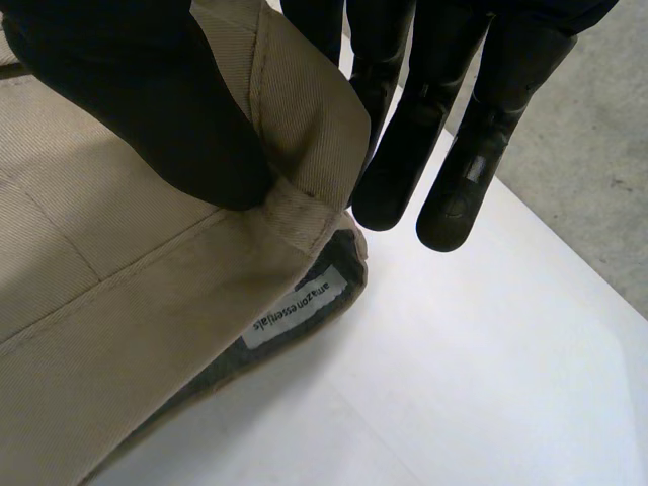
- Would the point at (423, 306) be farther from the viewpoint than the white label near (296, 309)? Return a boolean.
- True
